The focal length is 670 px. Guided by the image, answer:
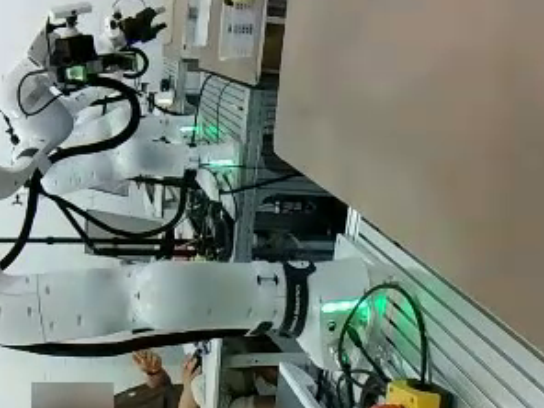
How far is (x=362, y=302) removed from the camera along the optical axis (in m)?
1.040

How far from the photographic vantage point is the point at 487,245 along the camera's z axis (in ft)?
1.799

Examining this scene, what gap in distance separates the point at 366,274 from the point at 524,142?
585 millimetres

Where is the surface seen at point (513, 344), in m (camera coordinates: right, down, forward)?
(0.277, 0.154, 0.714)

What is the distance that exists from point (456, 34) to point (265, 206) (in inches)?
72.17

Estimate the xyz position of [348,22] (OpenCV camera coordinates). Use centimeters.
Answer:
(10.3, -24.7, 88.1)

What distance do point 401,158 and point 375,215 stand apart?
8.8 centimetres

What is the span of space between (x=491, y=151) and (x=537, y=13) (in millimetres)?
126

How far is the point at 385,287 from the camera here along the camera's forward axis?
3.326 ft

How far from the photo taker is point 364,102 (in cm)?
82.1

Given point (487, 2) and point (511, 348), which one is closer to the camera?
point (487, 2)

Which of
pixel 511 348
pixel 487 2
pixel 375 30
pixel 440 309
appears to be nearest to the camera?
pixel 487 2

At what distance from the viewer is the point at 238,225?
2.234 meters

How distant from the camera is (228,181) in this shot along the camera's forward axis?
7.484 feet

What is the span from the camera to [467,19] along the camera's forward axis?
23.42 inches

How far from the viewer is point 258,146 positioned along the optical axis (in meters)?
2.160

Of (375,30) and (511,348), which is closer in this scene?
(511,348)

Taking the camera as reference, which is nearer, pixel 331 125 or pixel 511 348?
pixel 511 348

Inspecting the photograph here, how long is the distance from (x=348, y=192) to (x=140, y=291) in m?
0.343

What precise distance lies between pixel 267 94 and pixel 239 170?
0.270 m

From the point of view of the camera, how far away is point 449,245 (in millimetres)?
614

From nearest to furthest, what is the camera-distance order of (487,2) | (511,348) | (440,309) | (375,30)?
1. (487,2)
2. (511,348)
3. (375,30)
4. (440,309)

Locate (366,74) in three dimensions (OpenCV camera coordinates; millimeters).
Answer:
(118, -163, 819)
